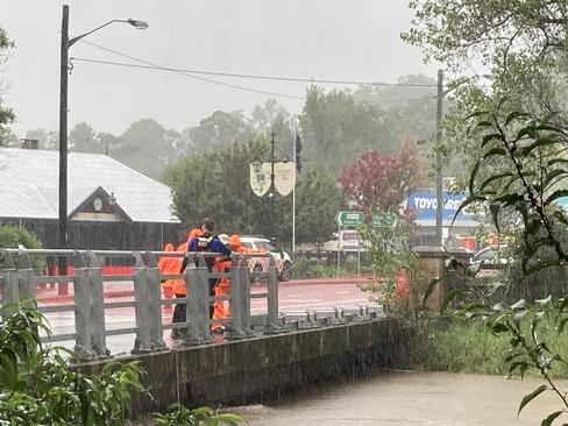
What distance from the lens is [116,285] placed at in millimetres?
14719

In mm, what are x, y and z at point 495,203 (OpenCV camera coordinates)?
(498, -23, 3087)

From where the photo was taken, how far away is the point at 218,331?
15984mm

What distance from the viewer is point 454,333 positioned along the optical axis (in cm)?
2245

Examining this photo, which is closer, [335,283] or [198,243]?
[198,243]

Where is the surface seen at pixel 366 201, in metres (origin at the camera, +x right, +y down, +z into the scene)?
(4.82, -0.65, 76.79)

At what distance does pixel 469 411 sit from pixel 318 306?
6999 millimetres

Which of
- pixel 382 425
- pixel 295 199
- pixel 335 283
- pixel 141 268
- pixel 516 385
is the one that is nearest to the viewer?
pixel 141 268

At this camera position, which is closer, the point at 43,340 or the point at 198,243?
the point at 43,340

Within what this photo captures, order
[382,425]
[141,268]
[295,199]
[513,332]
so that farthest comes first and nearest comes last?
1. [295,199]
2. [382,425]
3. [141,268]
4. [513,332]

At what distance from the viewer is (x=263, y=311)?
1736 centimetres

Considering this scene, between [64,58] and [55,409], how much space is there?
1164 inches

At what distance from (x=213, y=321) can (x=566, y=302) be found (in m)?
12.0

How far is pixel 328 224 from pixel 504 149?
5713 centimetres

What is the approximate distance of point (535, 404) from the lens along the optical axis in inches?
708

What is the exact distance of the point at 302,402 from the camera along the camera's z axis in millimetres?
17701

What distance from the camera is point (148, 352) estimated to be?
43.1 feet

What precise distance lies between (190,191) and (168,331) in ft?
135

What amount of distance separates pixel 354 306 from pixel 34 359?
2047 centimetres

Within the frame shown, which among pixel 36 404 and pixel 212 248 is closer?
pixel 36 404

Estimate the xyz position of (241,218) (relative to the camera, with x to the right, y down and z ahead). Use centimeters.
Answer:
(-188, 23, 5763)

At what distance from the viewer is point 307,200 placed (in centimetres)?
5937

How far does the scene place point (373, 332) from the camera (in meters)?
21.1
